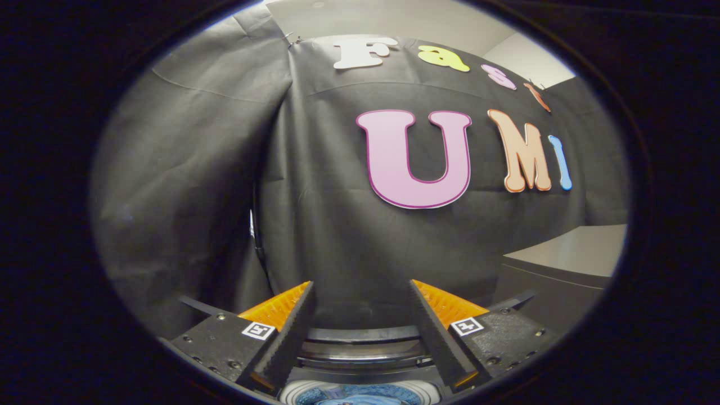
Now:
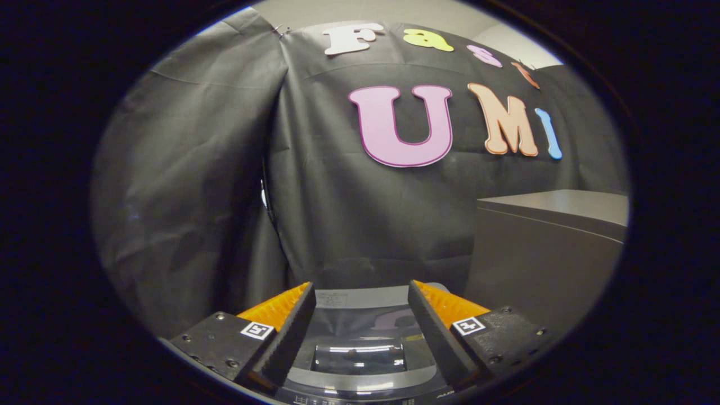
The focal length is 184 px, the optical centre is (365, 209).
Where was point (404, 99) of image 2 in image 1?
[419, 127]
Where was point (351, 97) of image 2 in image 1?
[359, 120]
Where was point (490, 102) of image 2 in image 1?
[509, 131]
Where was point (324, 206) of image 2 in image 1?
[320, 248]
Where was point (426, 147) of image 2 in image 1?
[441, 186]
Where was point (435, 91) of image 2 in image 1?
[454, 119]
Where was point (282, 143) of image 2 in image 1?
[276, 171]
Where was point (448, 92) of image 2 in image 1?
[467, 120]
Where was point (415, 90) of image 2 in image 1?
[432, 116]
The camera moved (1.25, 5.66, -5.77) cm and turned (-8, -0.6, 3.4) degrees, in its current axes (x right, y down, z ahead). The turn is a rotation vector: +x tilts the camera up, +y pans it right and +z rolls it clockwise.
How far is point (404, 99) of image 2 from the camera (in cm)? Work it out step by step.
Match in image 1: (419, 127)
Lens distortion: too large to triangulate
Estimated depth ≈ 40.7 cm
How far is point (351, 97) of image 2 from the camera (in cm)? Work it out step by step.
Match in image 1: (359, 120)
Lens distortion: too large to triangulate
Estimated depth ≈ 41.0 cm
